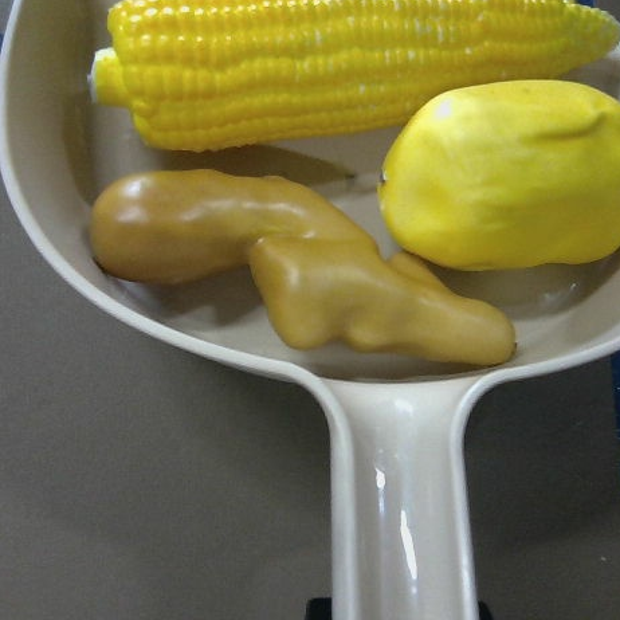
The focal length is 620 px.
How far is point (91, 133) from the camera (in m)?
0.207
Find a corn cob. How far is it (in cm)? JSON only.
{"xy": [224, 66], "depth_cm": 18.6}
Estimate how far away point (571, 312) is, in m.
0.217
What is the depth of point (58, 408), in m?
0.202
